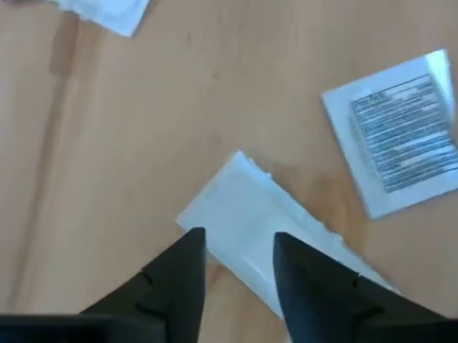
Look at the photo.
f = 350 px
width across the printed square packet (metres): 0.045
